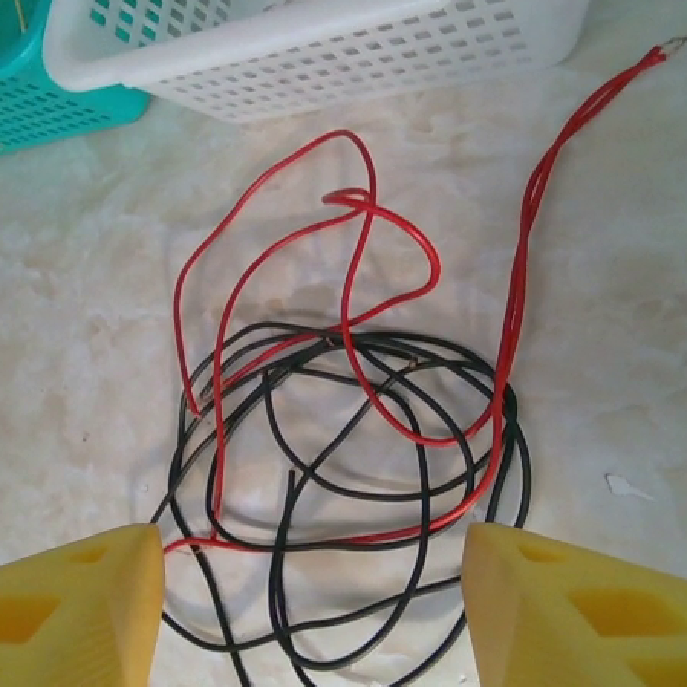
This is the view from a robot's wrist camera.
(1) Determine whether the white basket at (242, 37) is positioned to the right of the gripper in the frame. (Y/N)
Solution: N.
(2) Quick one: depth of the white basket, in centimeters? A rough figure will do.
Solution: Around 22 cm.
(3) How far do you have to raise or lower the gripper, in its own frame, to point straight at the white basket, in centimeters? A rough figure will do.
Solution: 7 cm up.
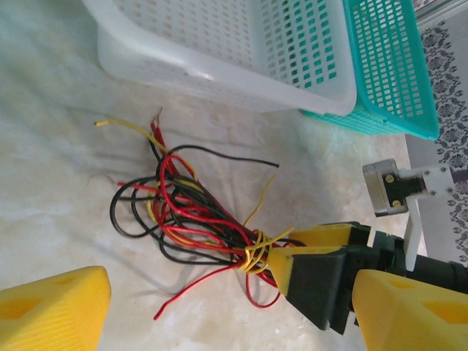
(4) Determine whether the white basket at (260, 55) is positioned to the right of the gripper in the frame. (Y/N)
Solution: Y.
(5) Quick one: depth of the white basket, in centimeters? A rough figure will do.
Solution: Around 36 cm.
(6) How far do you have to raise or lower the gripper, in its own frame, to point straight at the white basket, in centimeters? A rough figure will do.
Solution: 5 cm up.
